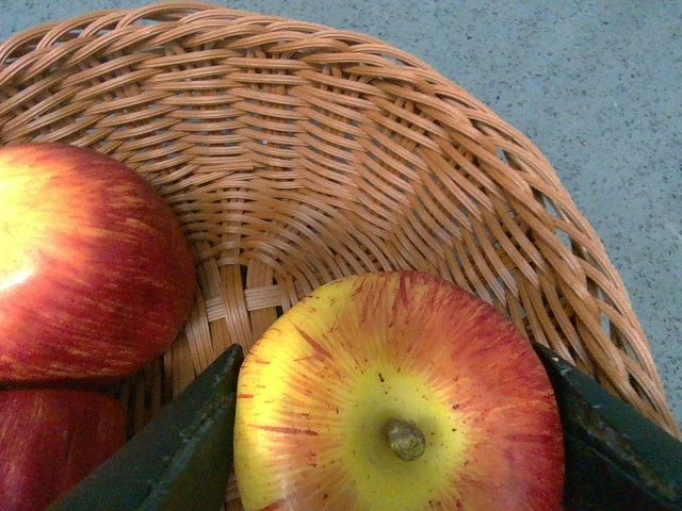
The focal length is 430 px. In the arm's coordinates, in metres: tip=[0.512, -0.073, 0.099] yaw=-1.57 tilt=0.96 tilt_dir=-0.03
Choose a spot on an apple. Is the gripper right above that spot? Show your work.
Apple: at (401, 361)
Spot straight below the gripper: (377, 351)
Error right in the image ≈ 0.001 m
Error up in the image ≈ -0.008 m
Image right, in the arm's axes = (cos(yaw), sin(yaw)) = (cos(-1.57), sin(-1.57)) = (0.001, -1.000)
Image up, in the arm's axes = (-sin(yaw), cos(yaw)) = (1.000, 0.001)
Move = error right × image right + error up × image up = 0.001 × (0.001, -1.000) + (-0.008) × (1.000, 0.001) = (-0.008, -0.001) m
Target = tip + move = (0.512, -0.073) + (-0.008, -0.001) = (0.504, -0.074) m
Length of the move = √((-0.008)² + (-0.001)²) = 0.008 m
Lined up (within 0.02 m)? 0.008 < 0.02, so yes
